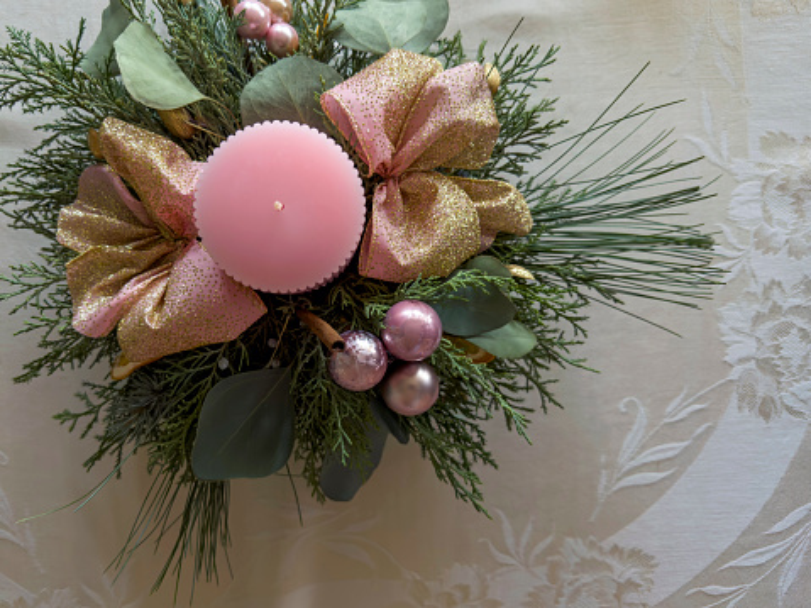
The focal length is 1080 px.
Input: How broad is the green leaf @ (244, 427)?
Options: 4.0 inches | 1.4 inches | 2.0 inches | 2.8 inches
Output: 2.0 inches
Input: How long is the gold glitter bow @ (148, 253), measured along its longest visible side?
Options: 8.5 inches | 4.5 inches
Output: 4.5 inches
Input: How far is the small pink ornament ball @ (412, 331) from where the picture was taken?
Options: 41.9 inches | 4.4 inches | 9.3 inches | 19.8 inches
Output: 19.8 inches
